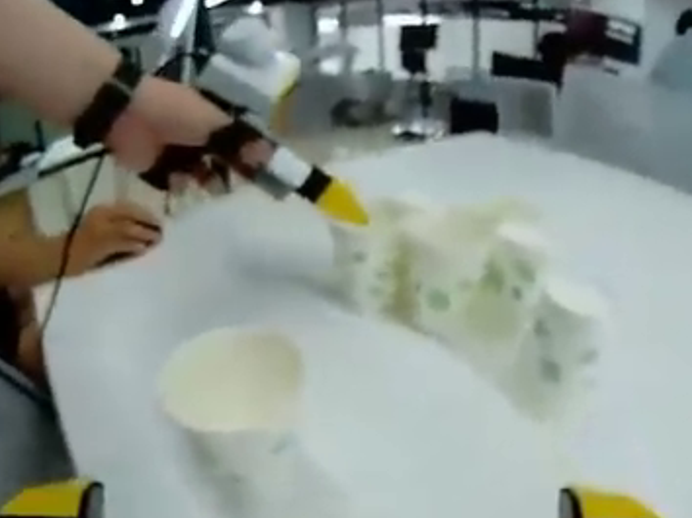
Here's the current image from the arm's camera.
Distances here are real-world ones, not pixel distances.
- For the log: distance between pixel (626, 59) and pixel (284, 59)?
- The direct distance between pixel (626, 59) and pixel (284, 59) works out to 302.3 centimeters.
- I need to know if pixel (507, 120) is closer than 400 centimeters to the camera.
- yes
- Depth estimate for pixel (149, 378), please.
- The distance between the lens and pixel (149, 378) is 29.4 centimeters.
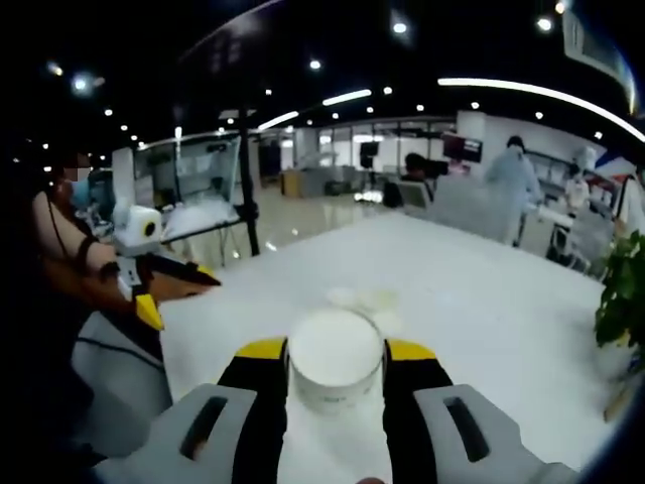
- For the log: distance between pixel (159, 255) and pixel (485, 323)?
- The direct distance between pixel (159, 255) and pixel (485, 323) works out to 64.0 centimeters.
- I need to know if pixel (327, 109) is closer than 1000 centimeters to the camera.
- yes
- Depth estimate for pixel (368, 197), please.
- The distance between the lens and pixel (368, 197) is 498.3 centimeters.
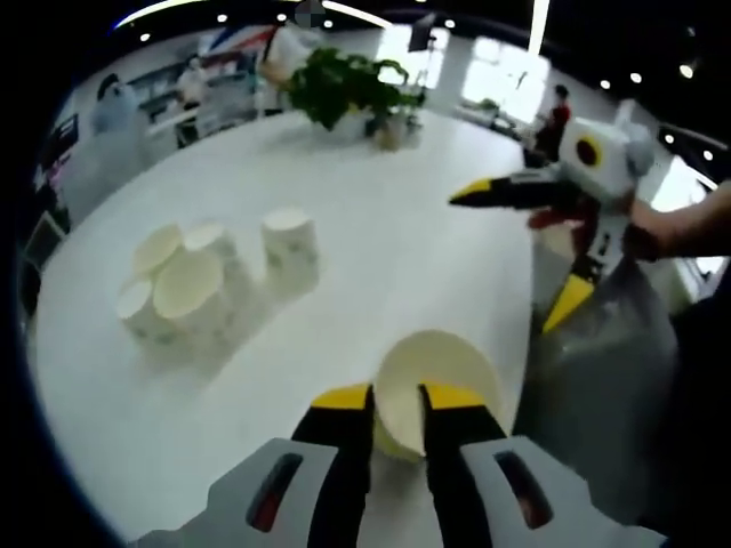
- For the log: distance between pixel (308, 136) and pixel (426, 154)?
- The direct distance between pixel (308, 136) and pixel (426, 154) works out to 38.7 centimeters.
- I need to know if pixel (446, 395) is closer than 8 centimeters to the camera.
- no
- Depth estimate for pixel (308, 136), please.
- The distance between the lens and pixel (308, 136) is 66.5 centimeters.
